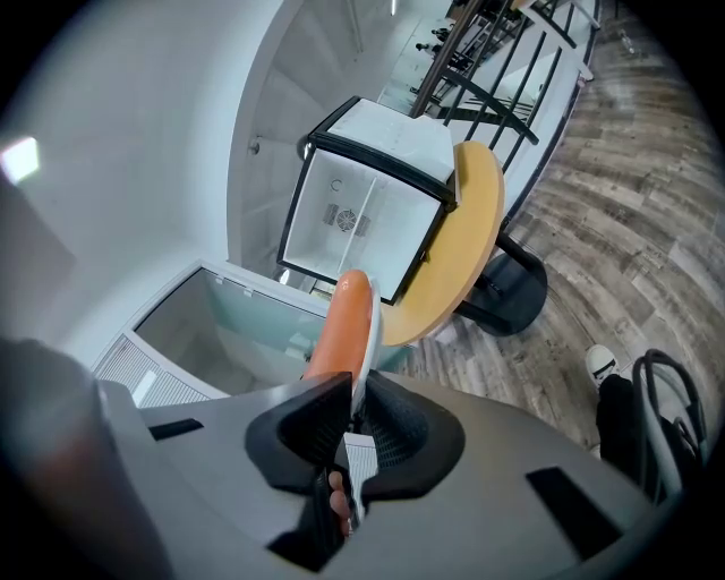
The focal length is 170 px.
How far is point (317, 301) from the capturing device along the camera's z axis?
5.165ft

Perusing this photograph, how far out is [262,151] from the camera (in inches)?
79.81

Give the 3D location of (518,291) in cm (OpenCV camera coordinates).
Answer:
(89.9, 3.1, 78.4)

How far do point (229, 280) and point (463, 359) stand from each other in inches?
82.29

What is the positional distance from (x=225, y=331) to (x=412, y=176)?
2.476 meters

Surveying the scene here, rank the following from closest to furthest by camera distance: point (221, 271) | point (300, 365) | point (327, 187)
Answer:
1. point (327, 187)
2. point (221, 271)
3. point (300, 365)

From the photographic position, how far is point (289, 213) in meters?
0.495

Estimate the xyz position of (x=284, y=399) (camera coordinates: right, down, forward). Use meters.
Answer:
(-0.034, 0.050, 0.065)

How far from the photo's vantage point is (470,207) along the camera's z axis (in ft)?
1.301

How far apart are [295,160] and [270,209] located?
2.894 feet

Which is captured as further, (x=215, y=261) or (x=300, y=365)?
(x=300, y=365)

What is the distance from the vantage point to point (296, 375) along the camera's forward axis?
2.239m

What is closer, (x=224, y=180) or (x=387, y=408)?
(x=387, y=408)

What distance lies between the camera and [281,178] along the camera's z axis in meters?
2.322

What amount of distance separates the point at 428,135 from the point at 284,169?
270.7cm

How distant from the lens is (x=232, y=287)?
1456 millimetres

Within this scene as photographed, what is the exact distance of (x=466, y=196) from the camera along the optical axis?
1.404ft
